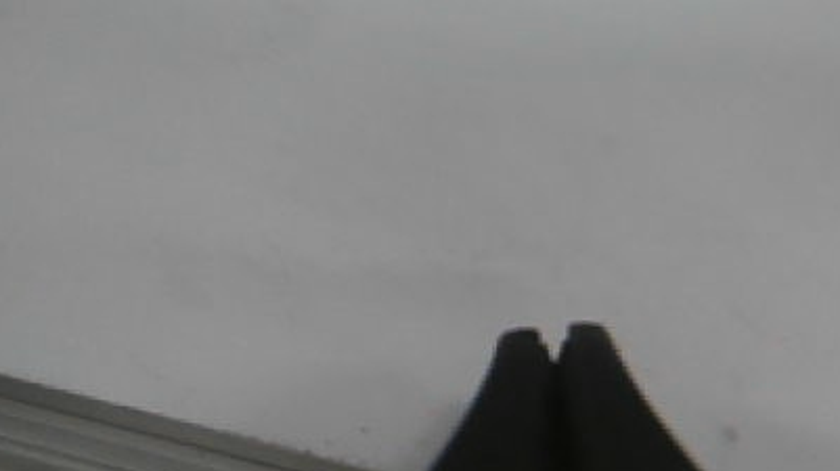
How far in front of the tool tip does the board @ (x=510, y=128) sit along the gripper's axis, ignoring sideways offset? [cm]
about 7 centimetres
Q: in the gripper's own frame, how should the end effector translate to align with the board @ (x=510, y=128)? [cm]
left: 1 centimetre, up: 1 centimetre
